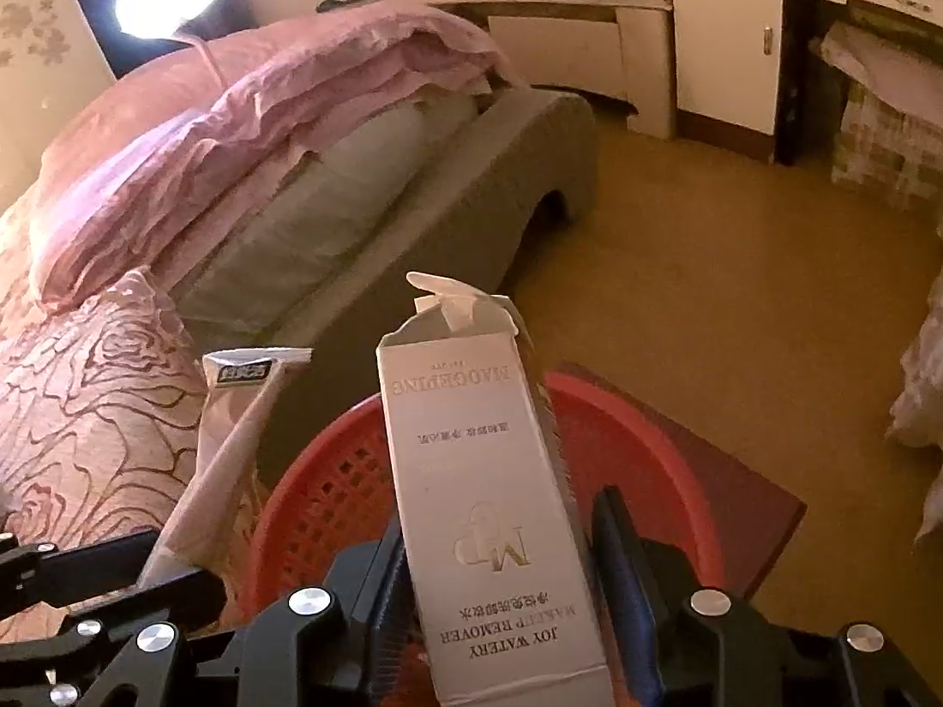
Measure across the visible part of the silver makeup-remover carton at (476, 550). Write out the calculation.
Real size ≈ 3.4 cm
Endpoints: (408, 567), (583, 526)
Size in the image = √((583 - 408)² + (567 - 526)²) = 180 px
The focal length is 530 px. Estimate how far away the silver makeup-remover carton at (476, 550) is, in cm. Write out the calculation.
Depth = focal length · real size / size in the image = 530 · 3.4 / 180 = 10.0 cm
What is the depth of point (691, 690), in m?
0.062
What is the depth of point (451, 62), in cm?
84.2
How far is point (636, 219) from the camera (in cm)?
112.0
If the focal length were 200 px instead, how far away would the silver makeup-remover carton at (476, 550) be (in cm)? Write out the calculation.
Depth = focal length · real size / size in the image = 200 · 3.4 / 180 = 3.8 cm
